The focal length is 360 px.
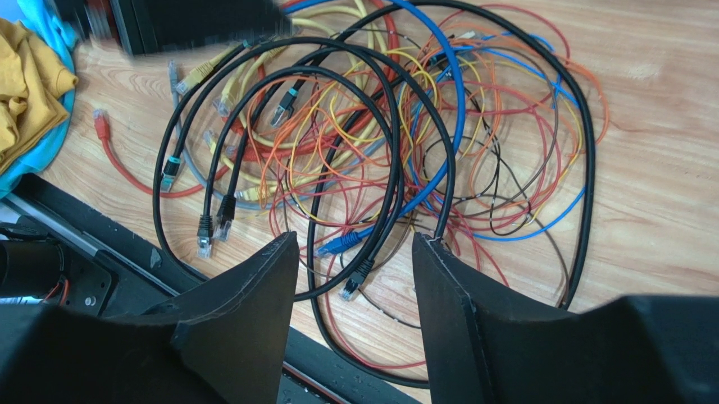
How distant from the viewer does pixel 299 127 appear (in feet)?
1.161

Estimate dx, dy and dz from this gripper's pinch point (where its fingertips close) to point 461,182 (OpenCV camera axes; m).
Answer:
(0.087, -0.032, 0.144)

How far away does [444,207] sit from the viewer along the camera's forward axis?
0.893 feet

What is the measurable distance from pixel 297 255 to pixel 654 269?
246 mm

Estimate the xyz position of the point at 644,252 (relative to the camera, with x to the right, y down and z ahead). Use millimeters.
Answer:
(198, 36, 245)

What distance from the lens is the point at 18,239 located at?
0.432 meters

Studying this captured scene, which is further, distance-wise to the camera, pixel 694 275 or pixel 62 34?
pixel 62 34

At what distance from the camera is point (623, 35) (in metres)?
0.272

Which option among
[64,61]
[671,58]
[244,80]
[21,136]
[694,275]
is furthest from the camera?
[64,61]

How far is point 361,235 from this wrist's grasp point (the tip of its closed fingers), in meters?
0.154

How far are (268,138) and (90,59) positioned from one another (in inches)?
13.12

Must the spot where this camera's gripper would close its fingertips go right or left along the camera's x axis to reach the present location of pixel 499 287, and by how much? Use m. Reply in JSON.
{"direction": "right", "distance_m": 0.036}

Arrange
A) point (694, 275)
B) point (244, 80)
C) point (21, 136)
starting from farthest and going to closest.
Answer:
point (21, 136)
point (244, 80)
point (694, 275)

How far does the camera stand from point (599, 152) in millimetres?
264

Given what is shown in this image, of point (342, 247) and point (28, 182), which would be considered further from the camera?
point (28, 182)

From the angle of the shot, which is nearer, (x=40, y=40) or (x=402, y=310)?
(x=402, y=310)

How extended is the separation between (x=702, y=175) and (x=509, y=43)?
0.165 metres

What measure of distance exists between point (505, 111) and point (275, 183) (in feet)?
0.698

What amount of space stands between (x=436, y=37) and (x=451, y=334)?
0.268 metres

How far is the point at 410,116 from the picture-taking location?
31.2 cm

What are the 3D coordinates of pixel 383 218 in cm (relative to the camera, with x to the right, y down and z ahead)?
(2.3, 1.4, 28.2)

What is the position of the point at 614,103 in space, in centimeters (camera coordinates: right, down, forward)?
(19.3, -7.2, 26.6)

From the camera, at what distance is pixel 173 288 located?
1.277 ft

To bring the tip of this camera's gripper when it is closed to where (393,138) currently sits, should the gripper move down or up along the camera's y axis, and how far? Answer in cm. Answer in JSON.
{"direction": "up", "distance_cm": 6.6}

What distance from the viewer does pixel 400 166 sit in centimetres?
28.8

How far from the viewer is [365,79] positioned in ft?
1.107

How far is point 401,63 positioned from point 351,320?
0.758ft
